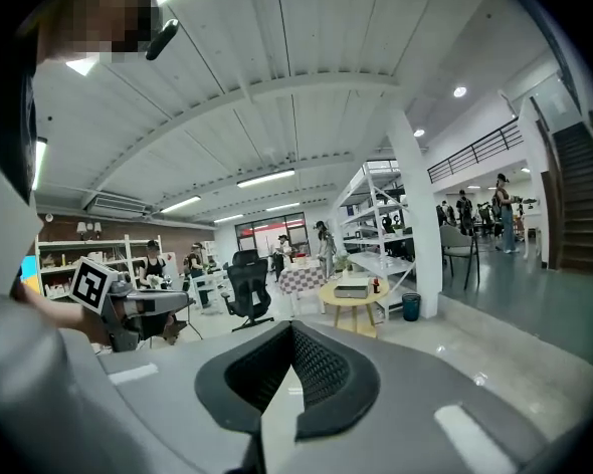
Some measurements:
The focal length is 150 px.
How far from the camera would you say the white column near column 429, row 224 is? Measure in meters. Digits only.
1.4
How much distance separates the camera from the spot at column 323, row 113? Measure in meters. Digits only.
1.8
How far is the spot at column 190, row 195 from me, looking through this camera? Measure in meters. Digits only.
3.2
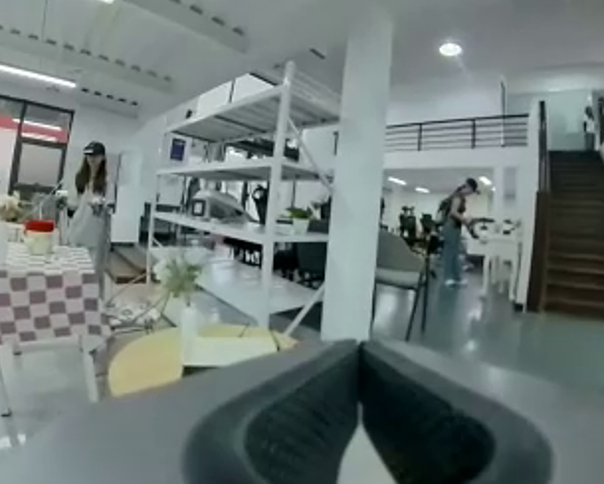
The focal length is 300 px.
How far from the camera would you say the table near column 163, row 360 is? Measure in meters. Digits only.
0.8
How much distance separates the camera from the spot at column 541, row 237? Measure in meters. Digits only.
2.5
How far is the spot at column 262, row 127 from me, looking through this camera? Measure in meters. Digits only.
2.4
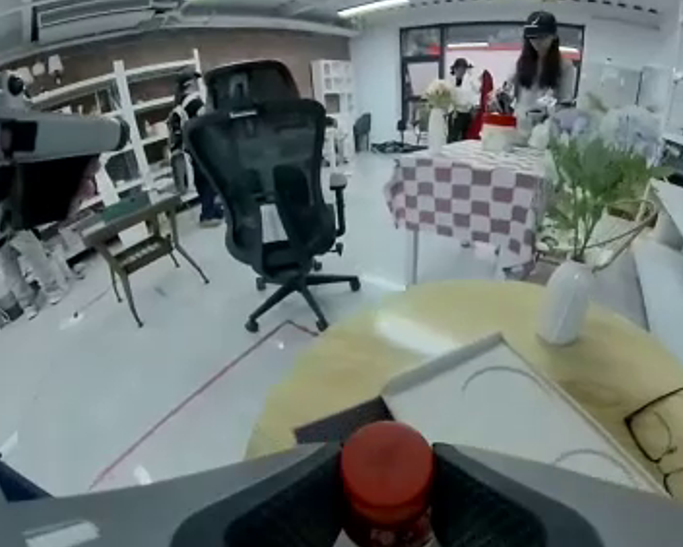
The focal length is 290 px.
How far from the camera would you say the spot at column 179, row 297 is? Measure in meters. Digits only.
1.9
How much distance separates the camera from the box near column 517, row 398? Measure in meters. Digits only.
0.2
How far is the spot at column 216, row 142 from me, looking through this camera? Measure in meters. Digits only.
1.0
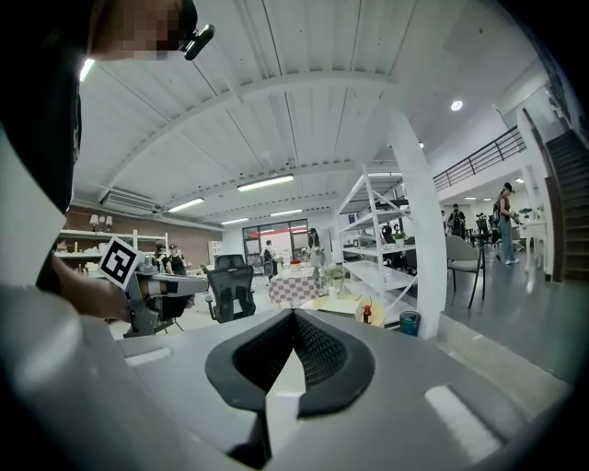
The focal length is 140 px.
How far from the camera would you say the bottle near column 367, row 315 is? Measure in meters. Digits only.
0.6
How much distance separates the camera from the spot at column 337, row 303? Measure in meters. Digits only.
0.8
How far is the spot at column 358, row 304 from me, looking through this camera? Measure in meters. Digits only.
0.8
